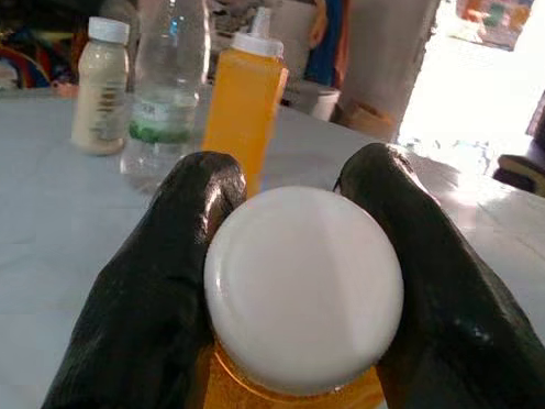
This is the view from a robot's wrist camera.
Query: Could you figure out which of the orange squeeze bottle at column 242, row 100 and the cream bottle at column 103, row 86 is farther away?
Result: The cream bottle sits farther back.
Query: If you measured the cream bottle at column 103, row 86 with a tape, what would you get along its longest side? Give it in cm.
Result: My estimate is 13.0 cm.
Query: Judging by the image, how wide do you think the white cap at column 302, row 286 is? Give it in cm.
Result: Something like 2.8 cm.
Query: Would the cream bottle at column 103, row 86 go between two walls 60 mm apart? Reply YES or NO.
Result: YES
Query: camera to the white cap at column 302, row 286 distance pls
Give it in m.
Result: It's about 0.061 m away.
